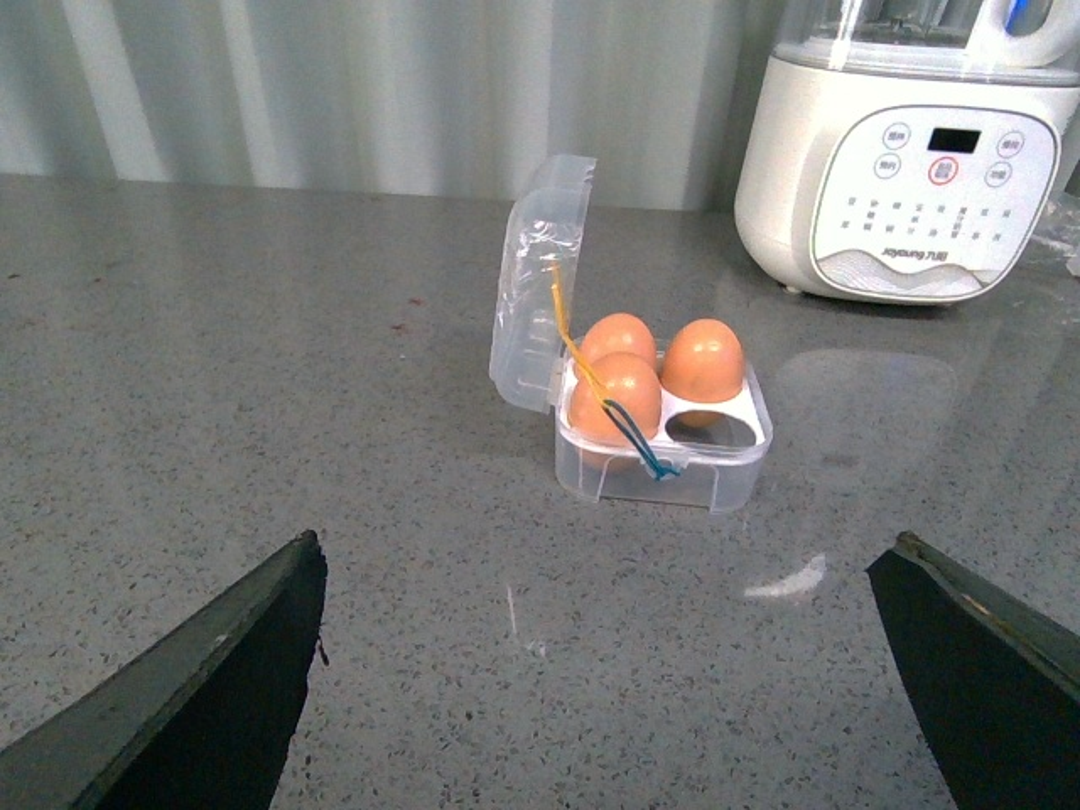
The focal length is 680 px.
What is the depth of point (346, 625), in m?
0.248
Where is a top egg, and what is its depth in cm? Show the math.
Pixel: (702, 361)
Endpoints: (696, 400), (715, 321)
Size in the image = √((715 - 696)² + (400 - 321)²) = 81 px
Actual size ≈ 4.2 cm
Distance = focal length · actual size / size in the image = 680 · 4.2 / 81 = 35.3 cm
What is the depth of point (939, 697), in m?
0.087
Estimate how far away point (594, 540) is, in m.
0.292
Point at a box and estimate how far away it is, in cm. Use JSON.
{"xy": [718, 459], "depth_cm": 29.3}
